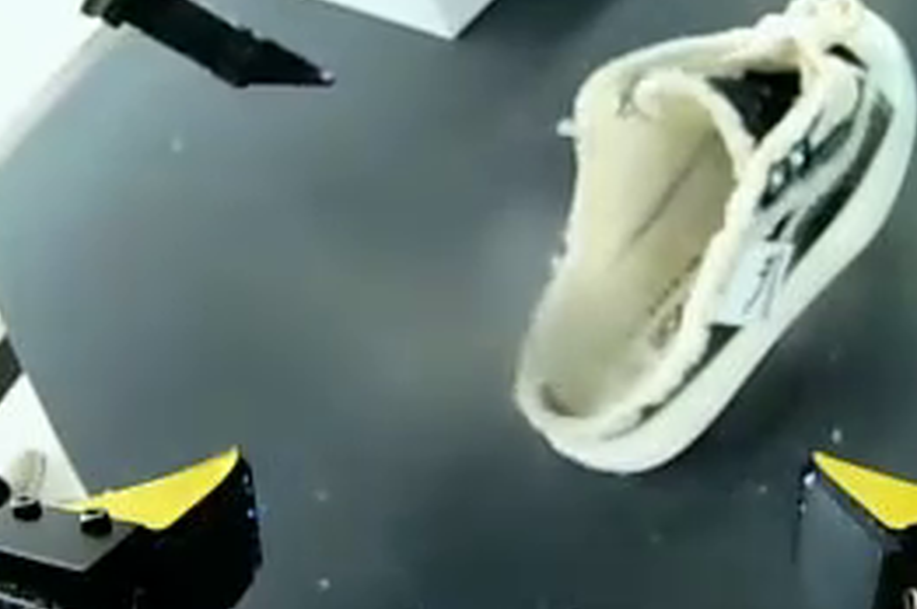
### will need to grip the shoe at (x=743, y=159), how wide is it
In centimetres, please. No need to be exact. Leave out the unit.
13

